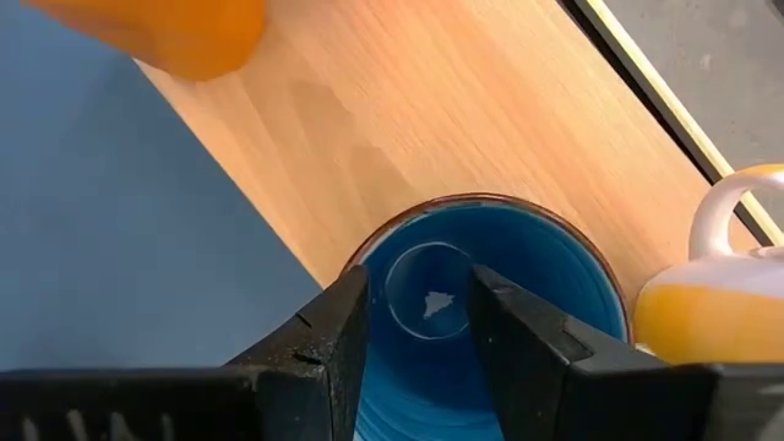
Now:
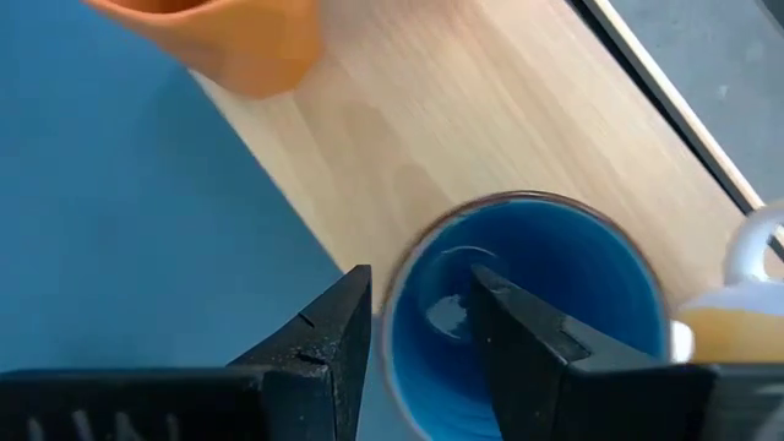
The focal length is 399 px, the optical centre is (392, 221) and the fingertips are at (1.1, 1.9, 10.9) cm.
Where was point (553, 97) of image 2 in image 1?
[518, 74]
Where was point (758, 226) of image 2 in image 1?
[726, 192]
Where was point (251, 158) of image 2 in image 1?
[197, 143]
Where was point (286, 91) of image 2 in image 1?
[231, 71]
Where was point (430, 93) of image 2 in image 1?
[385, 71]
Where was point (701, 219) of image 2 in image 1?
[672, 199]
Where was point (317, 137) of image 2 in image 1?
[265, 118]
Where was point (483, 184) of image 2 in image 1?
[444, 168]
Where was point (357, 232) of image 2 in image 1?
[311, 217]
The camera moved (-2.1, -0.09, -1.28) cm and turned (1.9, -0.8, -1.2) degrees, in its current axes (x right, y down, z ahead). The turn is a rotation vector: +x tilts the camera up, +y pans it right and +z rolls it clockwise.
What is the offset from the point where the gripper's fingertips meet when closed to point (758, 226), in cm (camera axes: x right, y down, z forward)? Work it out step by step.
In image 1: (726, 192)
Lens distortion: small
Without the rotation = (726, 192) rotated by (-1.9, 0.8, 1.2) degrees = (735, 212)
Parallax in x = 735 - 758 = -23 px
Pixels from centre = 735 - 392 = 343 px
Depth = (focal length * move right - pixels from centre * move ahead) / parallax = (399 * (-2.1) - 343 * (-1.28)) / (-23) = (-837.9 - (-439.04)) / (-23) = -398.86 / (-23) = 17.3 cm
Right of the camera ≈ 16.1 cm
Down from the camera ≈ 0.2 cm
From the fingertips = (right, down, depth) - fingertips = (16.1, 0.2, 17.3) - (1.1, 1.9, 10.9) = (15.0, -1.7, 6.4) cm
Between the fingers? no
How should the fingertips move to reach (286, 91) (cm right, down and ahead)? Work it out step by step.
In image 1: (231, 71)
Lens distortion: small
Without the rotation = (231, 71) rotated by (-1.9, 0.8, 1.2) degrees = (242, 83)
Parallax in x = 242 - 286 = -44 px
Pixels from centre = 242 - 392 = -150 px
Depth = (focal length * move right - pixels from centre * move ahead) / parallax = (399 * (-2.1) - (-150) * (-1.28)) / (-44) = (-837.9 - 192) / (-44) = -1029.9 / (-44) = 23.4 cm
Right of the camera = (x - centre x) * depth / focal length = (286 - 392) * 23.4 / 399 = -6.2 cm
Down from the camera = (y - centre y) * depth / focal length = (91 - 221) * 23.4 / 399 = -7.6 cm
From the fingertips = (right, down, depth) - fingertips = (-6.2, -7.6, 23.4) - (1.1, 1.9, 10.9) = (-7.3, -9.5, 12.5) cm
Between the fingers? no
